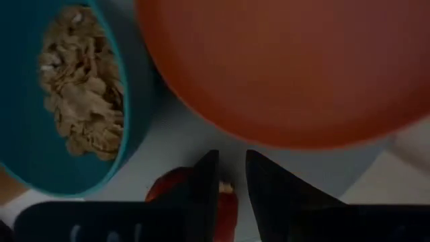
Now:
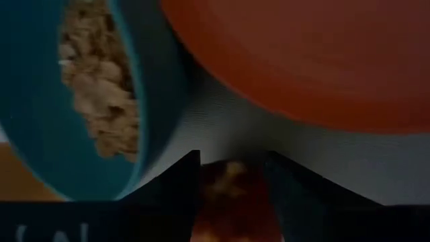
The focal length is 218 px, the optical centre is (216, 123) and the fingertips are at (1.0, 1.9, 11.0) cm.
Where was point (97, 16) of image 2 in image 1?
[87, 36]
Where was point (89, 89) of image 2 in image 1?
[74, 97]
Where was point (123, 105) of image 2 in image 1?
[104, 113]
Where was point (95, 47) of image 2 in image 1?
[81, 61]
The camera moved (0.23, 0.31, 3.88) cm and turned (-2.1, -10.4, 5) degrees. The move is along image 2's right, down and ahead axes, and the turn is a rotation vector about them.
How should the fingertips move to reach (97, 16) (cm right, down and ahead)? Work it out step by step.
Match in image 1: (87, 36)
Lens distortion: small
Without the rotation = (87, 36) rotated by (2.1, 10.4, -5) degrees = (128, 44)
Parallax in x = 128 - 97 = 31 px
Pixels from centre = 128 - 216 = -88 px
Depth = (focal length * move right - pixels from centre * move ahead) / parallax = (218 * 0.23 - (-88) * 3.88) / 31 = (50.14 - (-341.44)) / 31 = 391.58 / 31 = 12.6 cm
Right of the camera = (x - centre x) * depth / focal length = (97 - 216) * 12.6 / 218 = -6.9 cm
Down from the camera = (y - centre y) * depth / focal length = (16 - 123) * 12.6 / 218 = -6.2 cm
Offset = (right, down, depth) - fingertips = (-6.9, -6.2, 12.6) - (1.0, 1.9, 11.0) = (-7.9, -8.1, 1.6) cm
Is that point where the fingertips would close? no
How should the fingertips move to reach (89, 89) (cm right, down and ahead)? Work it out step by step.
Match in image 1: (74, 97)
Lens distortion: small
Without the rotation = (74, 97) rotated by (2.1, 10.4, -5) degrees = (123, 101)
Parallax in x = 123 - 89 = 34 px
Pixels from centre = 123 - 216 = -93 px
Depth = (focal length * move right - pixels from centre * move ahead) / parallax = (218 * 0.23 - (-93) * 3.88) / 34 = (50.14 - (-360.84)) / 34 = 410.98 / 34 = 12.1 cm
Right of the camera = (x - centre x) * depth / focal length = (89 - 216) * 12.1 / 218 = -7.0 cm
Down from the camera = (y - centre y) * depth / focal length = (89 - 123) * 12.1 / 218 = -1.9 cm
Offset = (right, down, depth) - fingertips = (-7.0, -1.9, 12.1) - (1.0, 1.9, 11.0) = (-8.0, -3.8, 1.1) cm
Is that point where the fingertips would close? no
